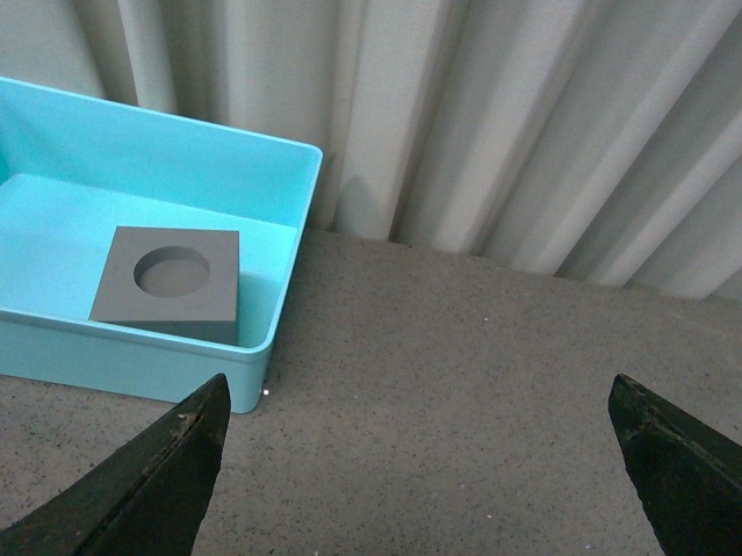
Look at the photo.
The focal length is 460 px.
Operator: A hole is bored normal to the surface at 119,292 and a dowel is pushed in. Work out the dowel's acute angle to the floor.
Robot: About 88°
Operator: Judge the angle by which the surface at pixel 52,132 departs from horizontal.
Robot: About 88°
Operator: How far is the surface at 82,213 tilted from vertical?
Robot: About 88°
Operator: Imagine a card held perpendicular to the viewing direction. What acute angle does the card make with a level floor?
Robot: About 46°
